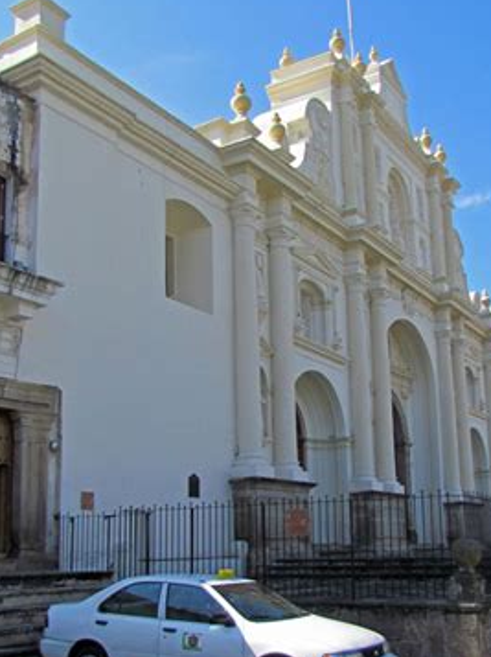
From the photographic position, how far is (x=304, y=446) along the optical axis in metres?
21.7

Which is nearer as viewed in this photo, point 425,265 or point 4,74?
point 4,74

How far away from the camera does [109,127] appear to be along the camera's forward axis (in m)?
15.8

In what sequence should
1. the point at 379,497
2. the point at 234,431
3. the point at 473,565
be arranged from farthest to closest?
the point at 379,497 > the point at 234,431 > the point at 473,565

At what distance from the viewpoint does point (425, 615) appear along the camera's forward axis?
979cm

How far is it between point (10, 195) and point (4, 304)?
6.66 feet

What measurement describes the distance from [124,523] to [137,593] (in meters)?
5.48

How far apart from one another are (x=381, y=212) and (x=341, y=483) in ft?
30.0

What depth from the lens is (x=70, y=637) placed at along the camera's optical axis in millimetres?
8613

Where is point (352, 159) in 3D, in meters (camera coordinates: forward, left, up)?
(24.57, -3.08, 4.83)

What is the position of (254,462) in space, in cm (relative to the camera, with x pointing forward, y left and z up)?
(1707, -19, -277)

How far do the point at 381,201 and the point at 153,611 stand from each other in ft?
65.6

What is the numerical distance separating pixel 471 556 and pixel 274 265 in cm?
1126

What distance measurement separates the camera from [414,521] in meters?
25.4

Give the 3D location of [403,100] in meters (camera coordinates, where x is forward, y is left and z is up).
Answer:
(30.11, -5.57, 7.95)

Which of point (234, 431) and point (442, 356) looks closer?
point (234, 431)

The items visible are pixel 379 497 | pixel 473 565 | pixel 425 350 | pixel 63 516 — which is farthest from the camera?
pixel 425 350

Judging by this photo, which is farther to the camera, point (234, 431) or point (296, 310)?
point (296, 310)

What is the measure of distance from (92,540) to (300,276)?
32.5 feet

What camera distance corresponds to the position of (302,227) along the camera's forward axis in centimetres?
2164

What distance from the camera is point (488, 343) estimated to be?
34.0 meters

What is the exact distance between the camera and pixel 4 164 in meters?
13.4

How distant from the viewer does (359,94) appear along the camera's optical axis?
2591cm
